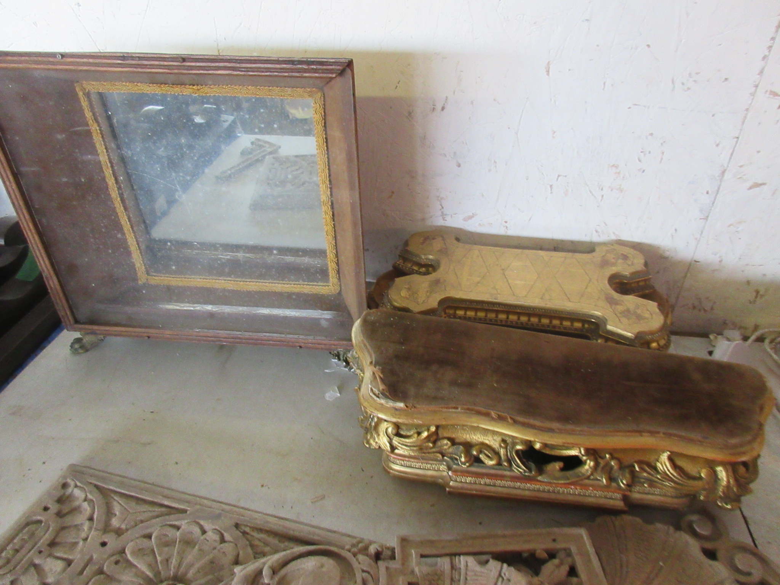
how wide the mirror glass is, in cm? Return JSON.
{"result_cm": 24.1}
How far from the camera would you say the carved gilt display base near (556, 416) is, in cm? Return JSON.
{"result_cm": 62.7}
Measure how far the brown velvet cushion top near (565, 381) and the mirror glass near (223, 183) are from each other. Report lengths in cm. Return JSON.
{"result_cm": 43.1}
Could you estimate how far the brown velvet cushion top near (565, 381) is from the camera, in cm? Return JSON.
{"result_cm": 65.4}
